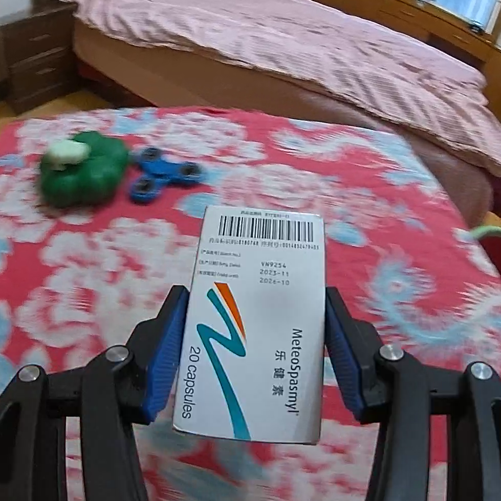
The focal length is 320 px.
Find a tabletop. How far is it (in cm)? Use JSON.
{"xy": [58, 263], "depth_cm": 19.9}
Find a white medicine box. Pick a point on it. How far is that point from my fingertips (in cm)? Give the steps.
Where the fingertips would meet: at (257, 295), depth ≈ 13.1 cm
White medicine box: at (257, 325), depth ≈ 10.2 cm
Ahead = object depth - fingertip depth = 10.2 - 13.1 = -2.9 cm
Right of the fingertips ≈ 0.0 cm
Down from the fingertips ≈ 0.3 cm
Straight-line distance = √(ahead² + right² + down²) = √((-2.9)² + 0.0² + 0.3²) = 2.9 cm
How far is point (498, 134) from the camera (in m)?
0.671
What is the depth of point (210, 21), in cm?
99.5
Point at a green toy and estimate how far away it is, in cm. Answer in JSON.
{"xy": [83, 176], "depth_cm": 23.2}
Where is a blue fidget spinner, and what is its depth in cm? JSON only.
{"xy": [160, 176], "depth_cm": 27.4}
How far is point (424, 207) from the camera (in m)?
0.328
